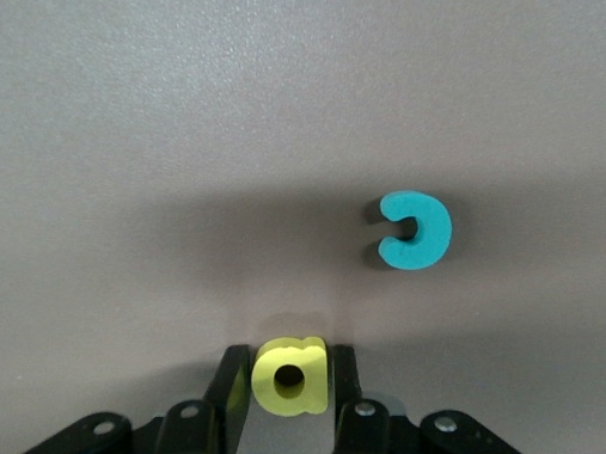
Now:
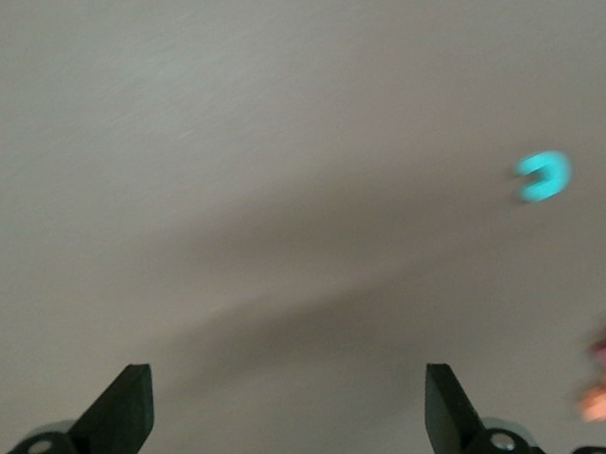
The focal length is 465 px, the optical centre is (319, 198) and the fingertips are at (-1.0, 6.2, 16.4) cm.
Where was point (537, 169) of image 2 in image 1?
[405, 217]
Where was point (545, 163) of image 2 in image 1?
[414, 211]
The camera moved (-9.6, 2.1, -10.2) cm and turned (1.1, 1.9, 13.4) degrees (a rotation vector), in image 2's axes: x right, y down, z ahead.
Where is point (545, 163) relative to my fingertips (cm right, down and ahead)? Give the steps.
Match in image 1: (414, 211)
Lens distortion: small
Without the rotation = (414, 211) rotated by (-1.1, -1.9, -13.4) degrees = (400, 199)
Disparity in x = 400 − 545 = -145 px
Pixels from centre = 400 − 319 = 81 px
Depth = (focal length × move right − pixels from centre × move ahead) / disparity = (465 × (-9.6) − 81 × (-10.2)) / (-145) = (-4464 − (-826.2)) / (-145) = -3637.8 / (-145) = 25.1 cm
Right of the camera = (x − centre x) × depth / focal length = (545 − 319) × 25.1 / 465 = 12.2 cm
Down from the camera = (y − centre y) × depth / focal length = (163 − 198) × 25.1 / 465 = -1.9 cm
From the fingertips = (right, down, depth) − fingertips = (12.2, -1.9, 25.1) − (-1.0, 6.2, 16.4) = (13.2, -8.1, 8.7) cm
Between the fingers? no
